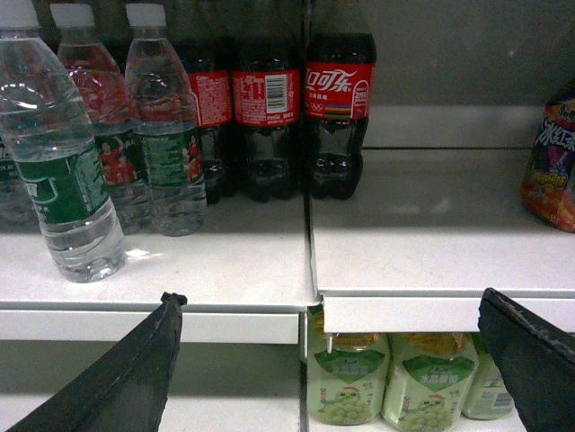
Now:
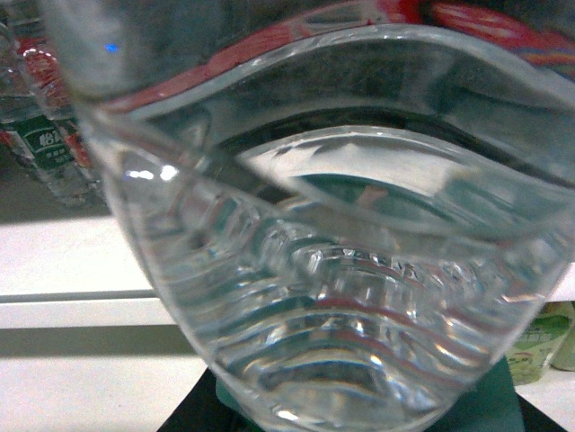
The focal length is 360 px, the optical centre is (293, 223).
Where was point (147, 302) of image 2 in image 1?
[79, 314]
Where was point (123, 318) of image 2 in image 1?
[50, 330]
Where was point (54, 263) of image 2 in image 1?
out of view
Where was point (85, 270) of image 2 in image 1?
[17, 281]
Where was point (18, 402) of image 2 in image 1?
out of view
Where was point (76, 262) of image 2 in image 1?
[8, 273]
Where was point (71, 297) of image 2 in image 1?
out of view
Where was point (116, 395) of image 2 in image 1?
out of view
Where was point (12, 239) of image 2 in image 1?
out of view
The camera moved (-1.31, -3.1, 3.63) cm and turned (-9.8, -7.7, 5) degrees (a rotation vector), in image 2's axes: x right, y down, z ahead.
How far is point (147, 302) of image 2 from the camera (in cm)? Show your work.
Match in image 1: (79, 314)
Lens distortion: small
Corrected for the turn = (79, 314) rotated by (9.8, 7.7, -5) degrees = (150, 261)
Disparity in y = 261 − 302 = -41 px
Pixels from centre = 261 − 223 = 38 px
Depth = (focal length × move down − pixels from centre × move ahead) ÷ disparity = (360 × (-3.1) − 38 × 3.63) ÷ (-41) = (-1116 − 137.94) ÷ (-41) = -1253.94 ÷ (-41) = 30.6 cm
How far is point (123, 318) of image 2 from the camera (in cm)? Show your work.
Match in image 1: (50, 330)
Lens distortion: small
Corrected for the turn = (50, 330) rotated by (9.8, 7.7, -5) degrees = (129, 277)
Disparity in y = 277 − 318 = -41 px
Pixels from centre = 277 − 223 = 54 px
Depth = (focal length × move down − pixels from centre × move ahead) ÷ disparity = (360 × (-3.1) − 54 × 3.63) ÷ (-41) = (-1116 − 196.02) ÷ (-41) = -1312.02 ÷ (-41) = 32.0 cm
